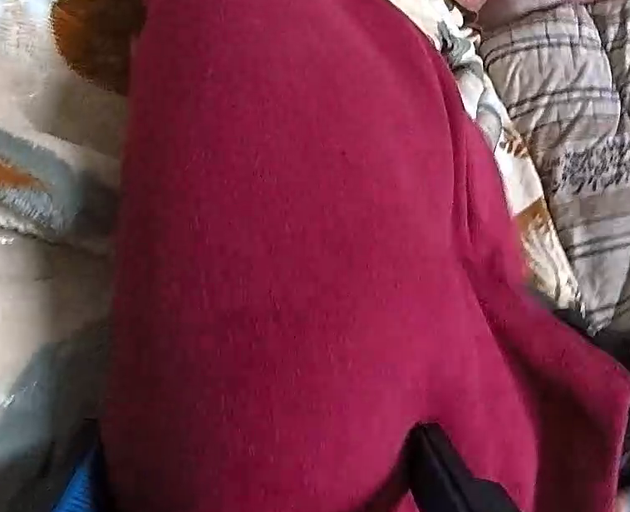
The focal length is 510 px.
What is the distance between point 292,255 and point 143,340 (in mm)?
33

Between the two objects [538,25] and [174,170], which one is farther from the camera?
[538,25]

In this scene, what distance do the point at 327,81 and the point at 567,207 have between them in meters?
0.563

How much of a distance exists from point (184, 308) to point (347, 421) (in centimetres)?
3.8

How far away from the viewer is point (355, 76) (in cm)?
12.9

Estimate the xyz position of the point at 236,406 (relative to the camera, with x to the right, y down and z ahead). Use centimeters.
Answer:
(-1.4, 2.7, 8.8)

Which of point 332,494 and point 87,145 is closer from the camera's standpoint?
point 332,494

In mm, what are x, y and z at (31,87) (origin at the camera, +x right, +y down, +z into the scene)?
(-82, -52, 129)

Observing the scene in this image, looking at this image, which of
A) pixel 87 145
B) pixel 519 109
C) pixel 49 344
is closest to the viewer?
pixel 49 344

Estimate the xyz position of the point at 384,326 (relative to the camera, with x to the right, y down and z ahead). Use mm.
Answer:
(15, 15, 109)

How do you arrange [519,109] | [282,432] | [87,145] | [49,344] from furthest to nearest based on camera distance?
[519,109] > [87,145] > [49,344] > [282,432]

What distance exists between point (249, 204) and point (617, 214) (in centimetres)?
62.1

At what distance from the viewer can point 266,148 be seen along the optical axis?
0.106m

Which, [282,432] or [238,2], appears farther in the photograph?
[238,2]

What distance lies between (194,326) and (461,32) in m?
0.651

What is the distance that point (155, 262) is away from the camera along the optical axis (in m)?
0.097

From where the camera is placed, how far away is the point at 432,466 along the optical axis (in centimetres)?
9.8

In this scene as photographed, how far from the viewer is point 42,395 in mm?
103

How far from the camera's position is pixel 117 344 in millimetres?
98

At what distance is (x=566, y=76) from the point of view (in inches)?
23.93

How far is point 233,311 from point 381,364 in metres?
0.034

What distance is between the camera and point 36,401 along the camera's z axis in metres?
0.102

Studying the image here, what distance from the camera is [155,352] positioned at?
0.299 ft
